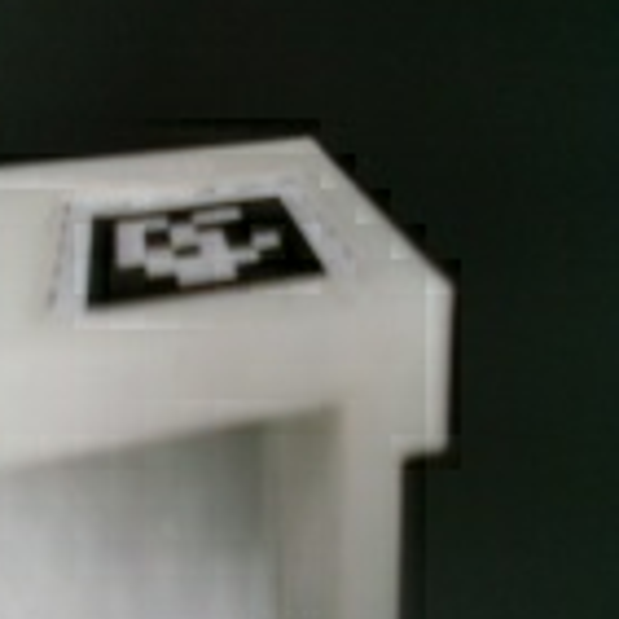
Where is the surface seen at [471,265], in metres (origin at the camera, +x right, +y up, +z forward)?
(0.032, 0.005, 0.139)

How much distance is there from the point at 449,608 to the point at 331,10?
0.08m

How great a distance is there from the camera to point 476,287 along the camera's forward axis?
0.459 feet

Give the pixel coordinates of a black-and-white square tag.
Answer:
(199, 256)

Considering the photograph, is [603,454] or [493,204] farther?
[603,454]

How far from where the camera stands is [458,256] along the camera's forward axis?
13.7 cm

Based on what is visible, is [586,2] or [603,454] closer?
[586,2]

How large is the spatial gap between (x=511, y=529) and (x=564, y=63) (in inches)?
2.22

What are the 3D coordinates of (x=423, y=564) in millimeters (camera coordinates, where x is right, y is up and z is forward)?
(24, -30, 144)

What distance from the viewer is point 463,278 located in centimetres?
13.8

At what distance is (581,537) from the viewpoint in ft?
0.54

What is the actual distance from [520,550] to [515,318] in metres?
0.03

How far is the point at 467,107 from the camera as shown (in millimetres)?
133

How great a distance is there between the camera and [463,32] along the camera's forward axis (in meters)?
0.13

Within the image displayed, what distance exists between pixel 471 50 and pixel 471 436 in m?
0.04

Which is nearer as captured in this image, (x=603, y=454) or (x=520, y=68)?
(x=520, y=68)

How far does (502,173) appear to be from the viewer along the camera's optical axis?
13.9 centimetres

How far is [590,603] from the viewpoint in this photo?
16.8 cm
